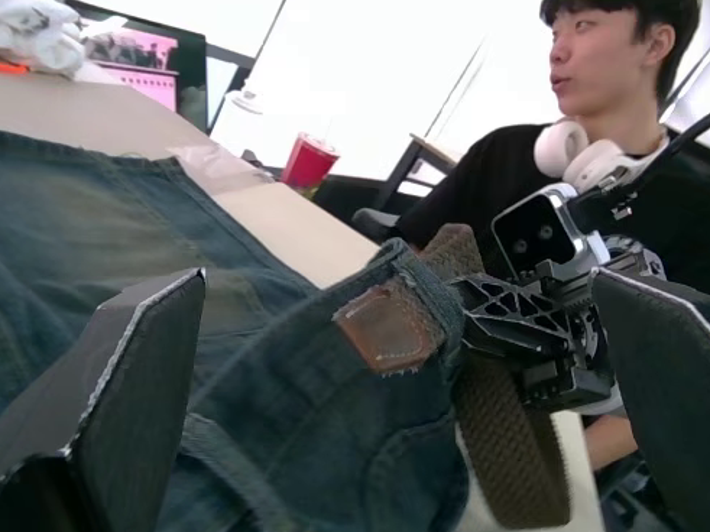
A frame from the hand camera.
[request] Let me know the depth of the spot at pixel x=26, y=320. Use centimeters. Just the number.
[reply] 24.4
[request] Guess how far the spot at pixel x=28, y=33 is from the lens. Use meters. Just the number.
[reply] 0.550
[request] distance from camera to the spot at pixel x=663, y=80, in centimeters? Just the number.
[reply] 81.9
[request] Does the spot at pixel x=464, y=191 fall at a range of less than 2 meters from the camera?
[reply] yes
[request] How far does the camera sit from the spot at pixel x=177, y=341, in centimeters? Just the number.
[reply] 8.7
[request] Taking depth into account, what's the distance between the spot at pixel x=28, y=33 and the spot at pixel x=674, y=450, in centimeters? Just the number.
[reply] 65.2
